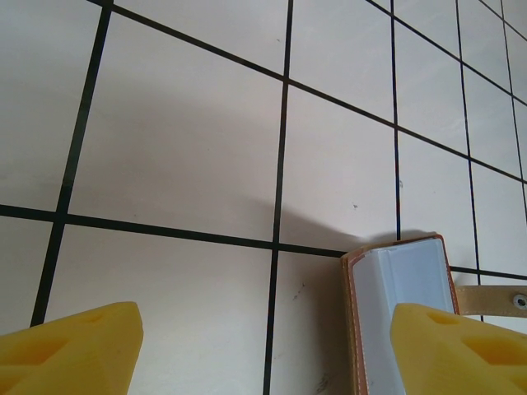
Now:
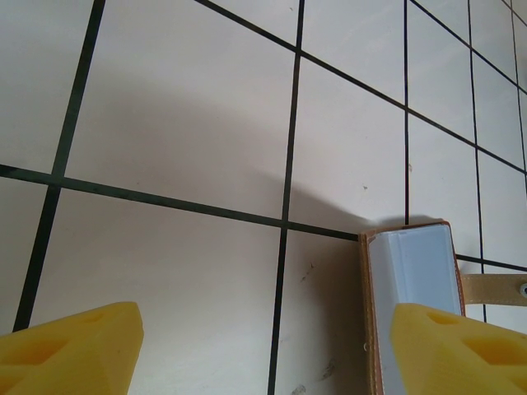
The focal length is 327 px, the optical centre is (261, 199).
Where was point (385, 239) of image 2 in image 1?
[375, 256]
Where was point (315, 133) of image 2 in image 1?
[304, 157]
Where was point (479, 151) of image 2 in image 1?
[473, 163]
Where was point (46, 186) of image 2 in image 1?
[51, 223]
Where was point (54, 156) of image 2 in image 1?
[58, 196]
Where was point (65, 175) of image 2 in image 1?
[68, 212]
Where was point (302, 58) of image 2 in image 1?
[290, 86]
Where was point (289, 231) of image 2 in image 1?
[280, 252]
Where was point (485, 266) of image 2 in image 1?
[482, 276]
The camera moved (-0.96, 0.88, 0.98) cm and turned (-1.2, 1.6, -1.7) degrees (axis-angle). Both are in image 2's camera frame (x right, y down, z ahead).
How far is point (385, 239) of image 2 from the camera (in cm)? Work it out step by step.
Match in image 1: (375, 256)
Lens distortion: small
Corrected for the turn = (375, 256) rotated by (1.2, -1.6, 1.7) degrees = (363, 252)
Disparity in x = 363 - 385 = -22 px
Pixels from centre = 363 - 261 = 102 px
Depth = (focal length × move right - pixels from centre × move ahead) / disparity = (327 × (-0.96) - 102 × 0.98) / (-22) = (-313.92 - 99.96) / (-22) = -413.88 / (-22) = 18.8 cm
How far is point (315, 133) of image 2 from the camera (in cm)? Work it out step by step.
Match in image 1: (304, 157)
Lens distortion: small
Corrected for the turn = (304, 157) rotated by (1.2, -1.6, 1.7) degrees = (296, 151)
Disparity in x = 296 - 315 = -19 px
Pixels from centre = 296 - 261 = 35 px
Depth = (focal length × move right - pixels from centre × move ahead) / disparity = (327 × (-0.96) - 35 × 0.98) / (-19) = (-313.92 - 34.3) / (-19) = -348.22 / (-19) = 18.3 cm
